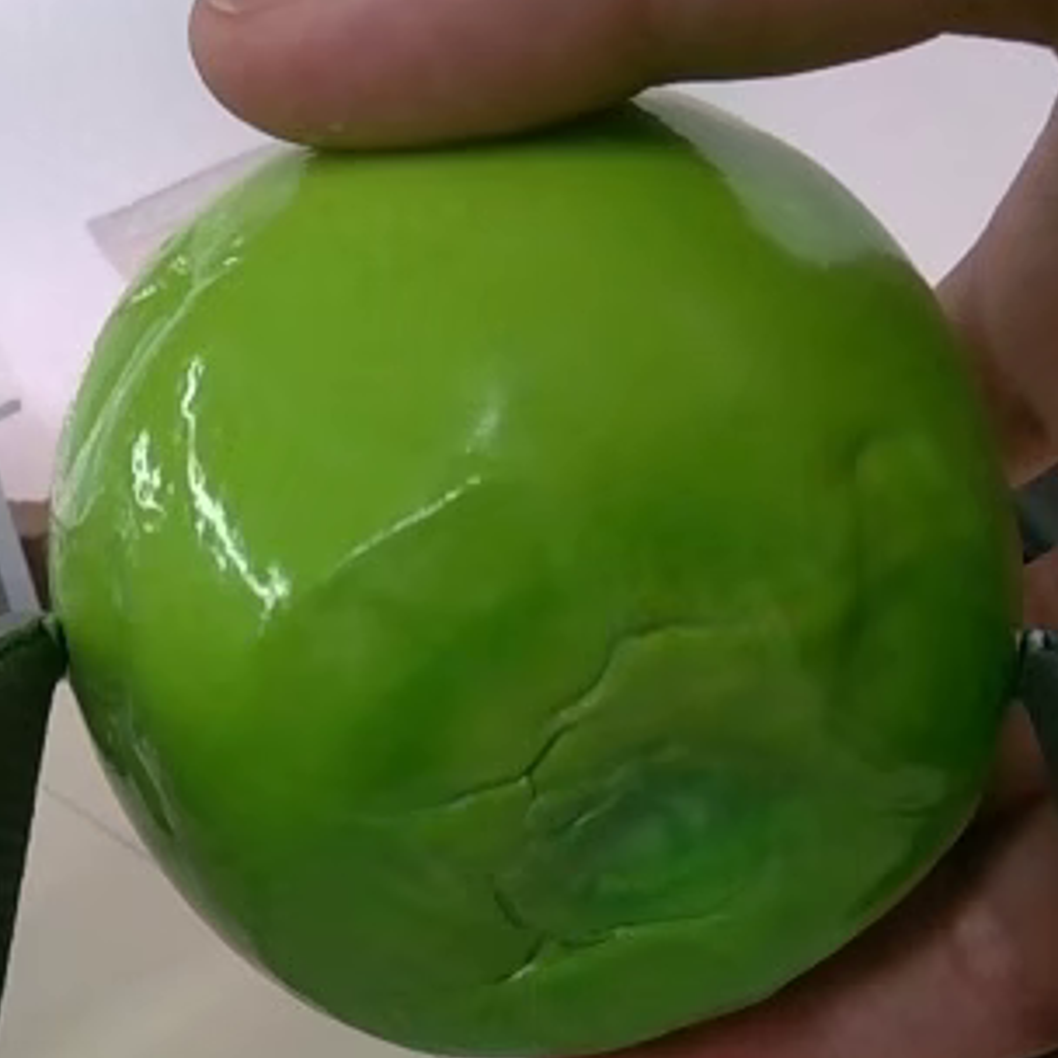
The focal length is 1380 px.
Query: Judging by the image, how wide do you think the apple located at 548,575 is (inches)? Tell me briefly.
Result: Close to 2.7 in.
Query: How much distance separates the camera from the apple located at 548,575 (inches)? Tell me briefly.
Result: It's 3.2 in away.
